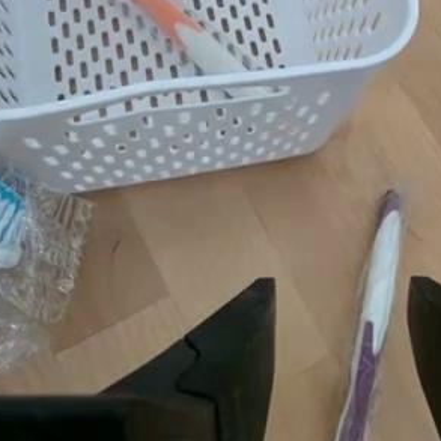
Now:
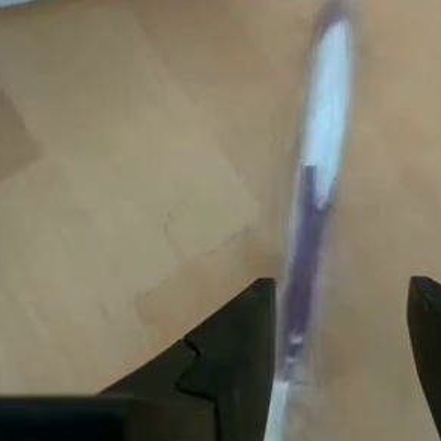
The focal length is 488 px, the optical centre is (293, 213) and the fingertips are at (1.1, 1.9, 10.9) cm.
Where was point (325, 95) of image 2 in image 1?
[382, 268]
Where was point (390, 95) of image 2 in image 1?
[430, 267]
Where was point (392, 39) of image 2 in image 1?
[432, 225]
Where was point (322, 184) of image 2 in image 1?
[378, 335]
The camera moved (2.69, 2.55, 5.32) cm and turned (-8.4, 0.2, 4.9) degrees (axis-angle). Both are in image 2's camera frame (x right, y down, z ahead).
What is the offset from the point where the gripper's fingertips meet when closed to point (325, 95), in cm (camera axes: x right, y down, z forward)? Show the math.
Match in image 1: (382, 268)
Lens distortion: small
With the camera's turn undone = (382, 268) rotated by (8.4, -0.2, -4.9) degrees = (381, 189)
Shift in y = 189 - 95 = 94 px
Pixels from centre = 189 - 213 = -24 px
Depth = (focal length * move down - pixels from centre * move ahead) / shift = (488 * 2.55 - (-24) * 5.32) / 94 = (1244.4 - (-127.68)) / 94 = 1372.08 / 94 = 14.6 cm
Right of the camera = (x - centre x) * depth / focal length = (325 - 293) * 14.6 / 488 = 1.0 cm
Down from the camera = (y - centre y) * depth / focal length = (95 - 213) * 14.6 / 488 = -3.5 cm
Offset = (right, down, depth) - fingertips = (1.0, -3.5, 14.6) - (1.1, 1.9, 10.9) = (-0.1, -5.4, 3.7) cm
Between the fingers? no
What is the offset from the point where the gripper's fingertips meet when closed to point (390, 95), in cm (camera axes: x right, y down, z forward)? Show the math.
Match in image 1: (430, 267)
Lens distortion: small
With the camera's turn undone = (430, 267) rotated by (8.4, -0.2, -4.9) degrees = (429, 184)
Shift in y = 184 - 95 = 89 px
Pixels from centre = 184 - 213 = -29 px
Depth = (focal length * move down - pixels from centre * move ahead) / shift = (488 * 2.55 - (-29) * 5.32) / 89 = (1244.4 - (-154.28)) / 89 = 1398.68 / 89 = 15.7 cm
Right of the camera = (x - centre x) * depth / focal length = (390 - 293) * 15.7 / 488 = 3.1 cm
Down from the camera = (y - centre y) * depth / focal length = (95 - 213) * 15.7 / 488 = -3.8 cm
Offset = (right, down, depth) - fingertips = (3.1, -3.8, 15.7) - (1.1, 1.9, 10.9) = (2.0, -5.7, 4.8) cm
Between the fingers? no
